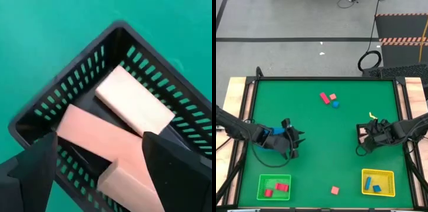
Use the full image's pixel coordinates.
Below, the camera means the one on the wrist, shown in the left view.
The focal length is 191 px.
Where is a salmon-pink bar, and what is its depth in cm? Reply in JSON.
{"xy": [95, 136], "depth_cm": 16.0}
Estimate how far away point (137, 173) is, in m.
0.154
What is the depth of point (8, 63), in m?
0.192
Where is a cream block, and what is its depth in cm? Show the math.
Position in the image: (133, 106)
Endpoints: (106, 78), (162, 129)
Span in the image = sqrt((162 - 106)^2 + (129 - 78)^2) = 76 px
Real span: about 6.0 cm
Distance from the camera = focal length * real span / span in the image = 191 * 6.0 / 76 = 15.1 cm
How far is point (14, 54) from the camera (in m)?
0.193
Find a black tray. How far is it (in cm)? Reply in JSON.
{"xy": [197, 135], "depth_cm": 15.7}
